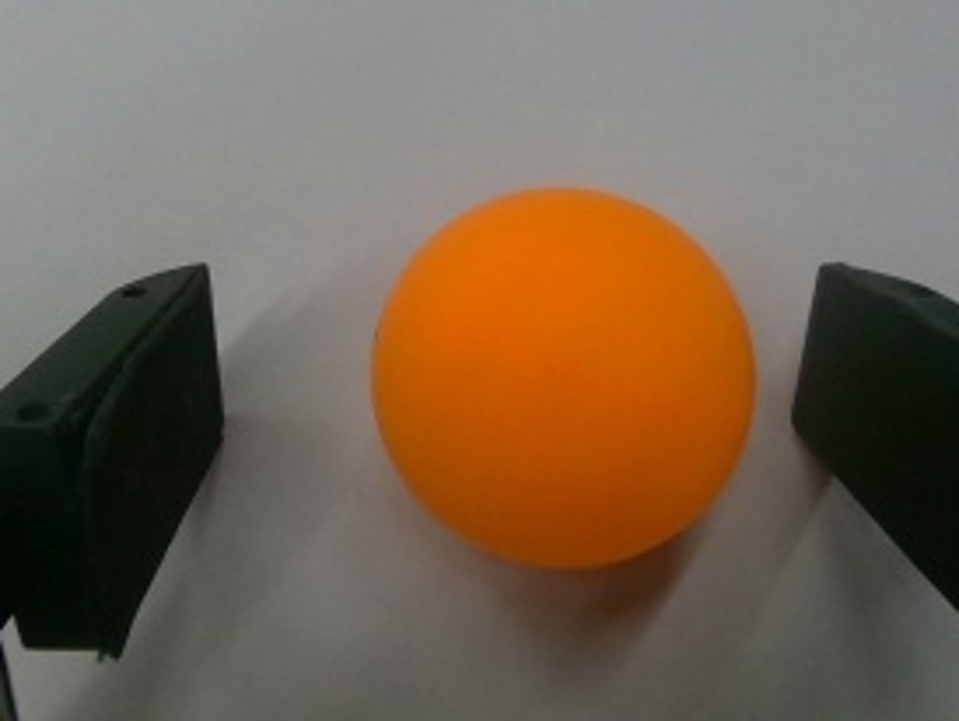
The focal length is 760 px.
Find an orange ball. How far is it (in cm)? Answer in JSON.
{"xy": [568, 362], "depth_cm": 6.8}
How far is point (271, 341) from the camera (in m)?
0.107
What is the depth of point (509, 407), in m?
0.070
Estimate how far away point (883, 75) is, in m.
0.126
